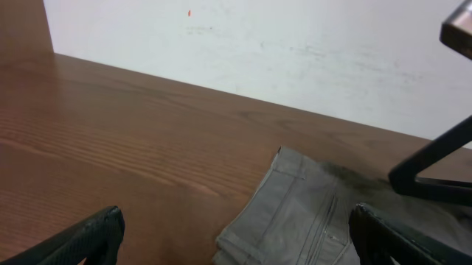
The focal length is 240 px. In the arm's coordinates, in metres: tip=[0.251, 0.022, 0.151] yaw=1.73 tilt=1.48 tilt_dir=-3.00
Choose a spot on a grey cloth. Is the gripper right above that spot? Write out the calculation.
Grey cloth: pixel (289, 229)
Going straight down, the gripper lands: below the picture
Offset right in the picture ~ 0.100 m
Offset up in the picture ~ 0.127 m
Picture right, in the arm's axes = (cos(yaw), sin(yaw)) = (cos(1.73), sin(1.73)) = (-0.159, 0.987)
Picture up, in the arm's axes = (-sin(yaw), cos(yaw)) = (-0.987, -0.159)
Move = offset right * picture right + offset up * picture up = 0.100 * (-0.159, 0.987) + 0.127 * (-0.987, -0.159) = (-0.141, 0.079) m
Target = tip + move = (0.251, 0.022) + (-0.141, 0.079) = (0.110, 0.101) m
Distance to move = sqrt((-0.141)**2 + 0.079**2) = 0.162 m
Lined up (within 0.02 m)? 0.162 >= 0.02, so no
